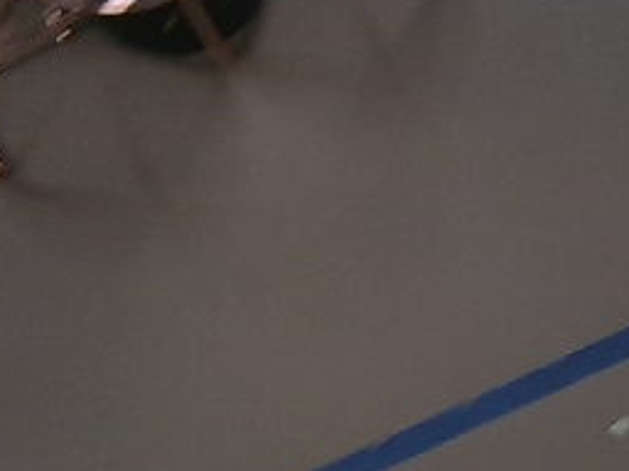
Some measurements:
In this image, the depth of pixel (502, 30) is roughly 0.399 meters.
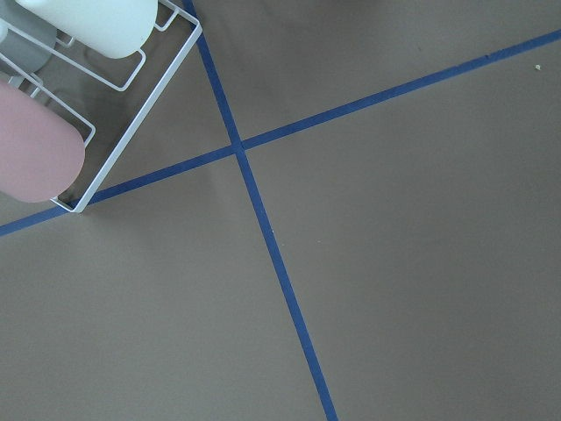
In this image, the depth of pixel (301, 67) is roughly 0.410 meters.
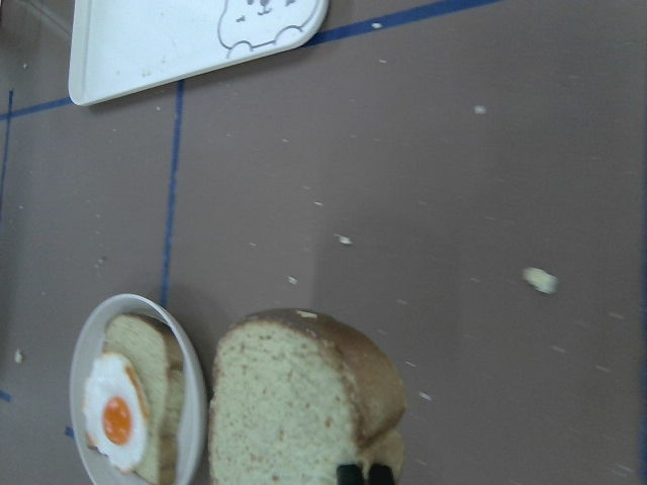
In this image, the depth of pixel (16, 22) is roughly 0.707 meters.
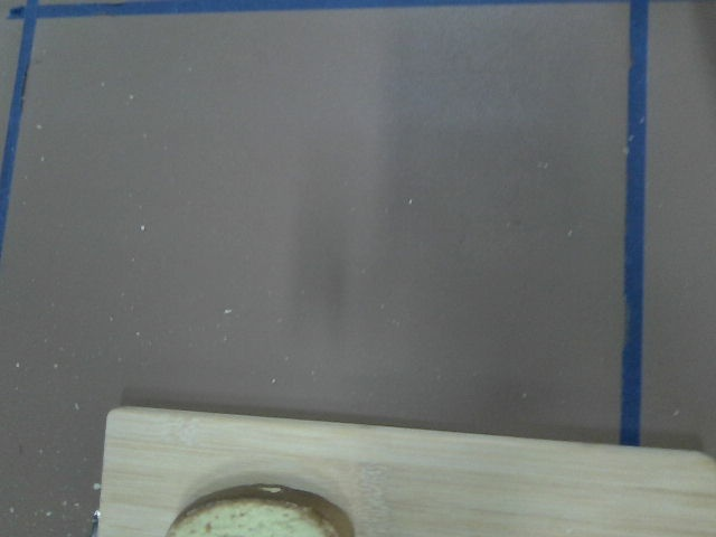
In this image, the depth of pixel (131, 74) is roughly 0.350 meters.
